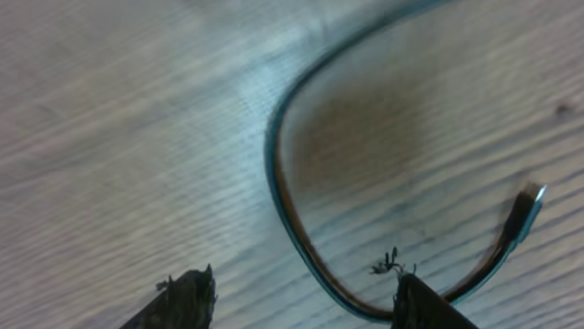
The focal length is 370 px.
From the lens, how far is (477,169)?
0.179m

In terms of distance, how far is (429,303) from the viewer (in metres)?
0.074

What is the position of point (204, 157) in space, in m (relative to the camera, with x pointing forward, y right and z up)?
(0.194, -0.045, 0.004)

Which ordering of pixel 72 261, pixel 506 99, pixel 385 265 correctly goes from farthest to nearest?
1. pixel 72 261
2. pixel 385 265
3. pixel 506 99

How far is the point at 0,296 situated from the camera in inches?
8.90

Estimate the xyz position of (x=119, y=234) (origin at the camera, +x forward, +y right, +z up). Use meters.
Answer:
(0.209, -0.095, -0.039)

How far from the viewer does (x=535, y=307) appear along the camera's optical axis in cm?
19.0

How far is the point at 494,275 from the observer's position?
0.189 meters

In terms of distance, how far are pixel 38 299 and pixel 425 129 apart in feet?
0.784

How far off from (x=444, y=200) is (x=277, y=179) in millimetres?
85

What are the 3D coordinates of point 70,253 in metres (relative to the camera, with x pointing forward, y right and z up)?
(0.215, -0.125, -0.050)

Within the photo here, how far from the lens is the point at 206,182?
197 mm

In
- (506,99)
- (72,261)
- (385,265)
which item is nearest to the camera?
(506,99)

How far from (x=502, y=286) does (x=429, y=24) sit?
0.139m

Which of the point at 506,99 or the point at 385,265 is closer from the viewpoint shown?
the point at 506,99

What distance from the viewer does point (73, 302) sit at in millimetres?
221

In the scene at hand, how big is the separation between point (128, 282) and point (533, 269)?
0.219 metres

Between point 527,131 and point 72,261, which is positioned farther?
point 72,261

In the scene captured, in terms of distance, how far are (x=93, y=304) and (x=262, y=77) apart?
16.4 centimetres

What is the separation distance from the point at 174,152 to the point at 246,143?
0.039 m

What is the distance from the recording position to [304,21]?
0.573ft

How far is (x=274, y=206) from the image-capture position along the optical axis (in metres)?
0.195
